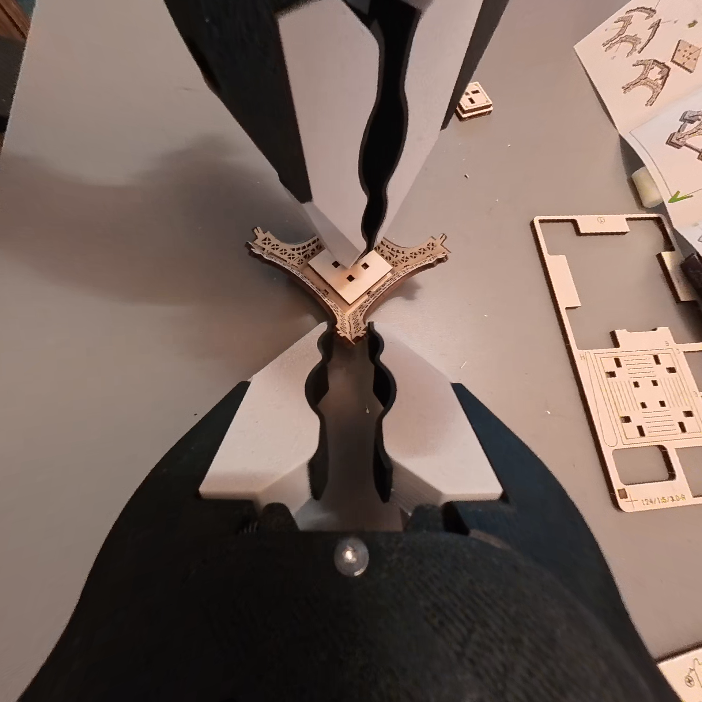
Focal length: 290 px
Pixel [15, 504] is how far from pixel [460, 265]? Use centimeters. Just the number.
24.1
camera distance: pixel [83, 232] less than pixel [15, 504]?
No
Determine whether pixel [460, 265] is located at a distance greater than 33 centimetres from the camera.
No
Which is more close to camera, pixel [158, 170] or pixel [692, 505]?
pixel [692, 505]
Pixel [423, 113] is how far from the camera? Use centimeters. Just the number.
9.2
What depth would a depth sensor at the camera report for pixel [64, 246]? Use centimeters. Just the number.
15.8
how far pixel [692, 505] from pixel [158, 170]
Use centimeters. Just the number.
33.7
